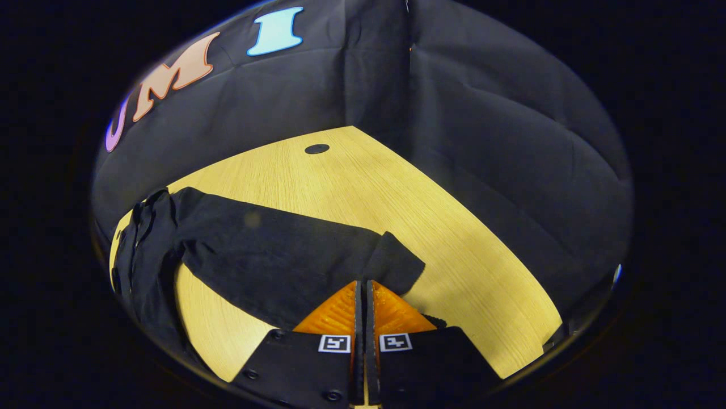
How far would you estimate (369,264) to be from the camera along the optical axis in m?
0.160

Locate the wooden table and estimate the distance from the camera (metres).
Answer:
[454,238], 0.180 metres

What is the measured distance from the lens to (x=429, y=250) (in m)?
0.170

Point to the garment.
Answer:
(142, 250)

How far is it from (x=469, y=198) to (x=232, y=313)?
74.1 centimetres

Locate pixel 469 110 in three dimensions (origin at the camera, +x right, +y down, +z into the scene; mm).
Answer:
(345, -391, 403)

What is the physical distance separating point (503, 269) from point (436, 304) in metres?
0.090

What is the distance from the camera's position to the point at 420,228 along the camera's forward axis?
7.56 inches

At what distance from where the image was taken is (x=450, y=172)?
62.6cm

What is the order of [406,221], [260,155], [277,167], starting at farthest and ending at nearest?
[260,155]
[277,167]
[406,221]

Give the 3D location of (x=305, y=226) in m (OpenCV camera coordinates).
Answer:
(-0.056, 0.005, 0.197)

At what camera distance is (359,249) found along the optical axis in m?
0.176

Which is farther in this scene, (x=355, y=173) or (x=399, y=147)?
(x=399, y=147)

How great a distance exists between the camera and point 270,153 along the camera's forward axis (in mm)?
372

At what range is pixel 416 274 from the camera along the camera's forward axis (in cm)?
15.3

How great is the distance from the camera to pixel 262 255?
16.8 cm

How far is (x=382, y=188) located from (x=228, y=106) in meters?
0.493

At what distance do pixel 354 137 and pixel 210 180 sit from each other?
1.156 feet

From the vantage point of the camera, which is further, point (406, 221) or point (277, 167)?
point (277, 167)
